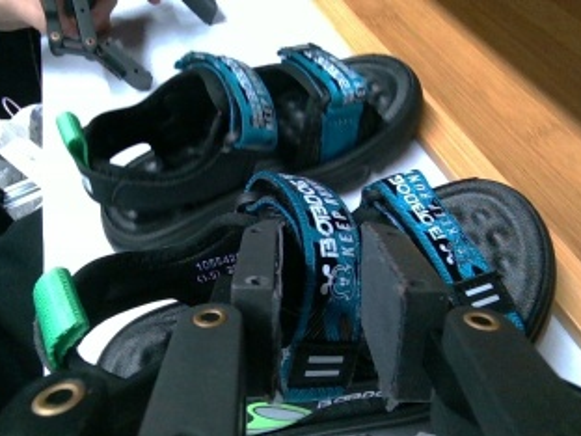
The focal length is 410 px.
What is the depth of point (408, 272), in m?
0.077
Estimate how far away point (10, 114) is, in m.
1.050
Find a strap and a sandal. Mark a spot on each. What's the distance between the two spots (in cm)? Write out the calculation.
Strap: at (401, 196), depth ≈ 15.0 cm
Sandal: at (311, 116), depth ≈ 19.7 cm
Difference in the image plane ≈ 5.2 cm
Depth difference = 19.7 − 15.0 = 4.7 cm
Total distance = √(difference in the image plane² + depth difference²) = √(5.2² + 4.7²) = 7.0 cm
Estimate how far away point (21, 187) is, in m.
1.280
